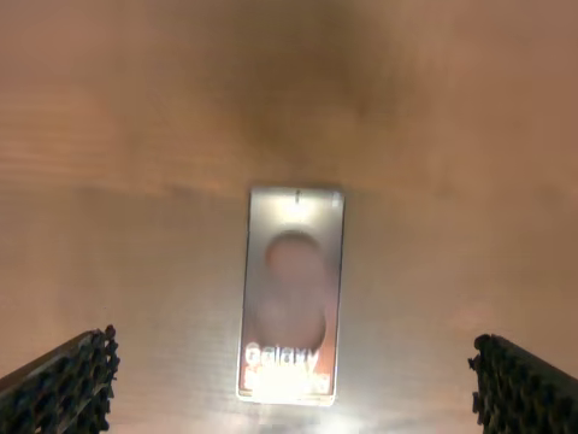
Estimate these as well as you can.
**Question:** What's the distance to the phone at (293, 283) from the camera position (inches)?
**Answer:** approx. 12.3 in

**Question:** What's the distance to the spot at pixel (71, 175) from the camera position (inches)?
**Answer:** approx. 12.7 in

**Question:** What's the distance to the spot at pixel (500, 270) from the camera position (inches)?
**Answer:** approx. 12.4 in

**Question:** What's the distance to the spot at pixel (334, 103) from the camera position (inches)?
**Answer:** approx. 12.7 in

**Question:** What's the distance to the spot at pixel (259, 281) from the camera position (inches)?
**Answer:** approx. 12.3 in

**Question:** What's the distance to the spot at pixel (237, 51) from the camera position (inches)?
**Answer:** approx. 12.7 in

